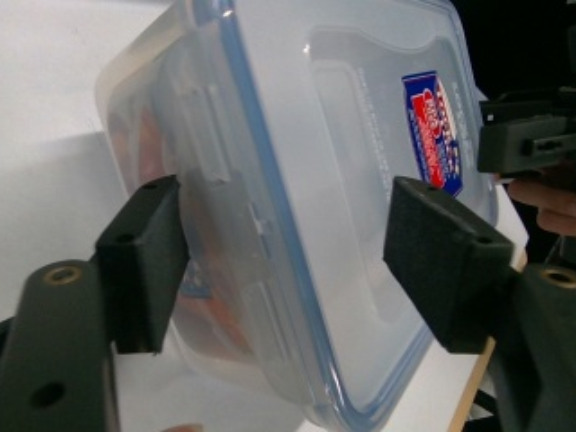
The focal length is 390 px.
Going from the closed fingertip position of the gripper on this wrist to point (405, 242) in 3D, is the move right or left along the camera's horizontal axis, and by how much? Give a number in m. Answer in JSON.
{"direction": "right", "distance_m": 0.032}

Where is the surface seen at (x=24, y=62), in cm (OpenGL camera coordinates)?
(-9.5, 5.6, -13.4)

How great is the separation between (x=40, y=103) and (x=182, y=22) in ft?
0.264

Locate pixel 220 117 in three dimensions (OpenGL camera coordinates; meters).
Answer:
(-0.015, 0.022, -0.086)

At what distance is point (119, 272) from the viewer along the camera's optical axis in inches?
2.81

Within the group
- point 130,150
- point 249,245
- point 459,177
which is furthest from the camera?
point 459,177

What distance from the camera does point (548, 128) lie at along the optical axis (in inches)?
7.75

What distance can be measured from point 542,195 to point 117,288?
269mm

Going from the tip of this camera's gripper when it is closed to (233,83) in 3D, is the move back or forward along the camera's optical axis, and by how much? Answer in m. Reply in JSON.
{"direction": "back", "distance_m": 0.025}

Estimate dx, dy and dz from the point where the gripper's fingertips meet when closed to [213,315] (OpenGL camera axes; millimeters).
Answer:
(-19, -33, -4)

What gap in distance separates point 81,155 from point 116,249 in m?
0.083

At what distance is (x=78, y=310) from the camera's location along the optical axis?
5.8 cm

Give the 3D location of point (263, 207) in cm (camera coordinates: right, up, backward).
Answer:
(-0.6, 0.2, -8.7)

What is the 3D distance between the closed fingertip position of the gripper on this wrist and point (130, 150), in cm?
5.0

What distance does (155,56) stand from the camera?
3.75 inches

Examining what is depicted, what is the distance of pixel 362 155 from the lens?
0.134 metres

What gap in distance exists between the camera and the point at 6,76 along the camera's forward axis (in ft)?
0.418

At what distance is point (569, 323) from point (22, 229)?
0.136 meters

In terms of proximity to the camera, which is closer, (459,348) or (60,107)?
(459,348)

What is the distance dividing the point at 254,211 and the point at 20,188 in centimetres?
8.3

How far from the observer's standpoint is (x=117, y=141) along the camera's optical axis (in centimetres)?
12.6

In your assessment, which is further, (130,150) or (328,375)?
(130,150)

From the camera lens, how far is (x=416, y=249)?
9.6cm

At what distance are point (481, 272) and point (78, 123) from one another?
13.8cm

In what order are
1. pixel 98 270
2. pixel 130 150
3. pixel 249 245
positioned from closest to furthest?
pixel 98 270, pixel 249 245, pixel 130 150

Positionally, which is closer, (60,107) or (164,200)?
(164,200)

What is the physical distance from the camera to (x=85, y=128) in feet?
0.463
